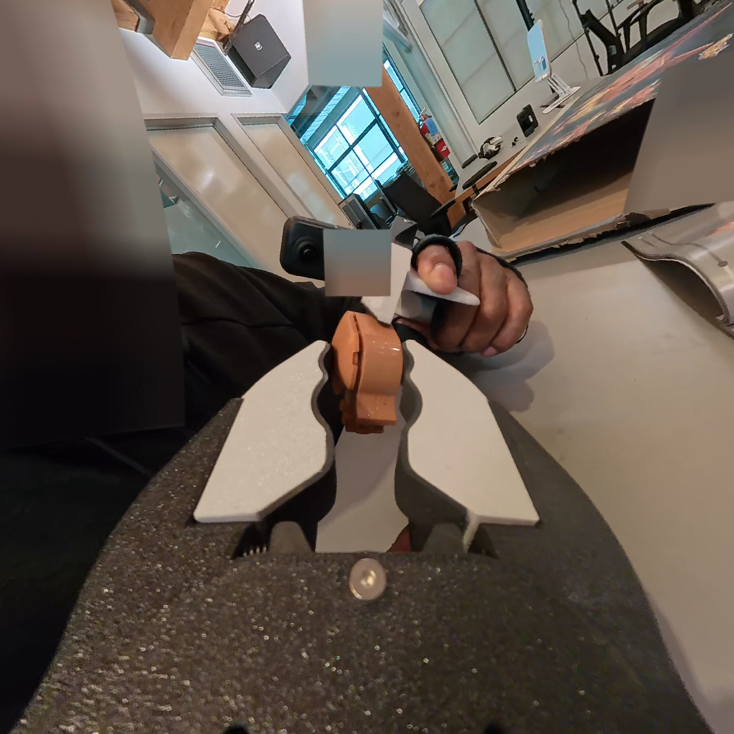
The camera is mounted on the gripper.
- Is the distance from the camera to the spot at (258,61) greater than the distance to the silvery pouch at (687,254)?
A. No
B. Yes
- B
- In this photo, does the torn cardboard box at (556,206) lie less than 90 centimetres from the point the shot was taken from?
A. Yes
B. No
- A
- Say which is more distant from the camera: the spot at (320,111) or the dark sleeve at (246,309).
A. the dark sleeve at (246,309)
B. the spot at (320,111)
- B
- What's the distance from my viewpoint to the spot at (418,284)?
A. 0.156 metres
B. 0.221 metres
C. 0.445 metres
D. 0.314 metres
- A
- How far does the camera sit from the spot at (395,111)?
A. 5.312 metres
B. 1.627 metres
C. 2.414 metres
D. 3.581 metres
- C
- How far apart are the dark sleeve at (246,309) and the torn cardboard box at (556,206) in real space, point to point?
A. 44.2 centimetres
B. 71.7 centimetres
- A
